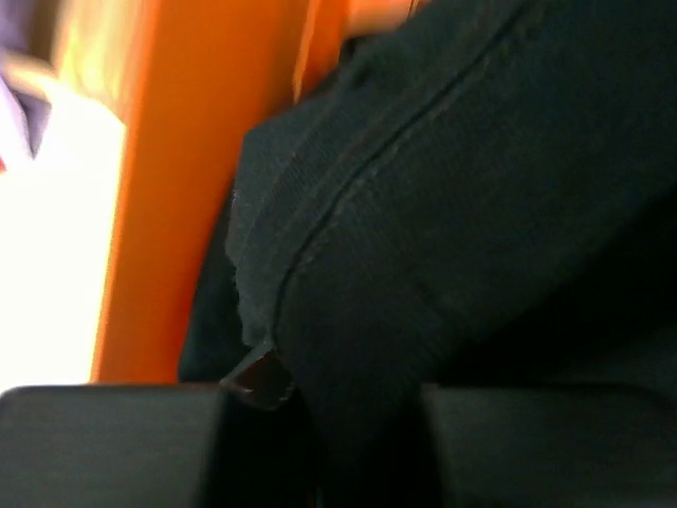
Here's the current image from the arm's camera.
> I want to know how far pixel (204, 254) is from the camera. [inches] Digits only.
7.6
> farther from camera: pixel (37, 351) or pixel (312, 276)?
pixel (37, 351)
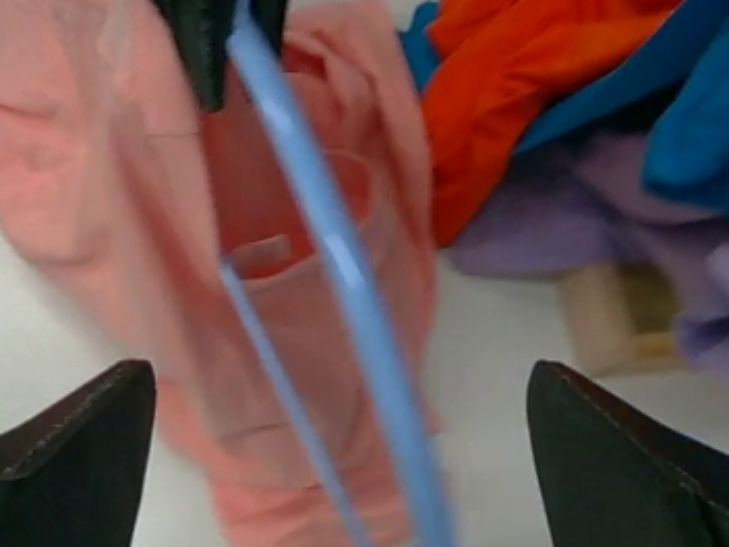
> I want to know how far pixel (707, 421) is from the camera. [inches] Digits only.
21.5
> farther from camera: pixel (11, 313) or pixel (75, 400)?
pixel (11, 313)
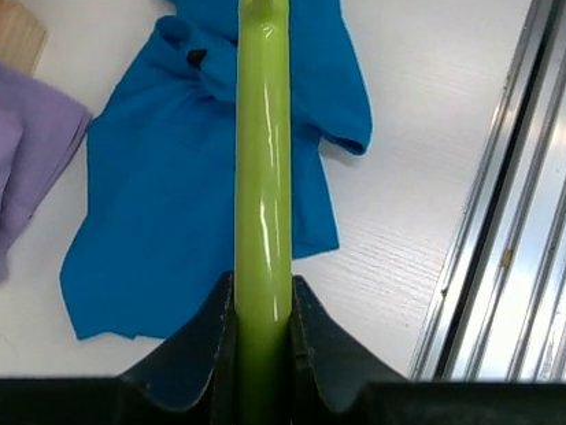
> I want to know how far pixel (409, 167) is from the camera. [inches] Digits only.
17.8
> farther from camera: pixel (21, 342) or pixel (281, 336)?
pixel (21, 342)
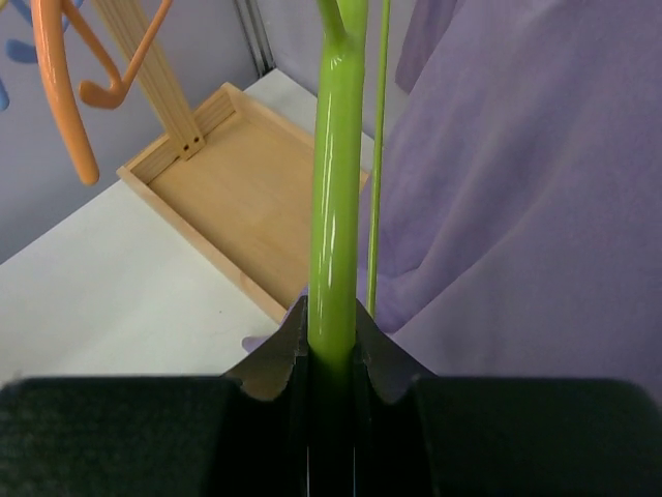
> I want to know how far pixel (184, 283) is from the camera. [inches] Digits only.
23.3
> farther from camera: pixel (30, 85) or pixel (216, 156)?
pixel (216, 156)
